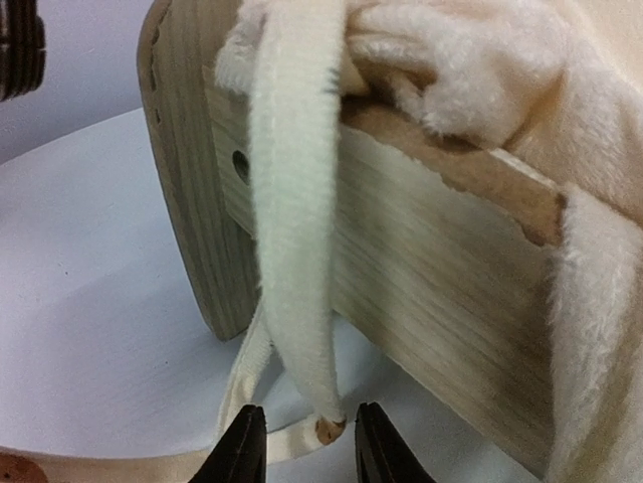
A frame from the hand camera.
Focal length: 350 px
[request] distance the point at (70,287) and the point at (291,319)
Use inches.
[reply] The distance separating the point at (70,287) and the point at (291,319) is roughly 6.8 in.
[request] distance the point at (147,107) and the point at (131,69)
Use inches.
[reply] The distance separating the point at (147,107) and the point at (131,69) is roughly 14.2 in.
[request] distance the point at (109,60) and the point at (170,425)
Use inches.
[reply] The distance separating the point at (109,60) and the point at (170,425) is roughly 15.4 in.
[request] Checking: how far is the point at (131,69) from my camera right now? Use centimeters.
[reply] From the viewpoint of this photo, the point at (131,69) is 34.3 cm away.
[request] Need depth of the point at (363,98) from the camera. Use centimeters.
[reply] From the lens, the point at (363,98) is about 6.3 cm away.
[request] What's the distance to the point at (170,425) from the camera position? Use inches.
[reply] Along the camera's viewing axis, the point at (170,425) is 4.9 in out.
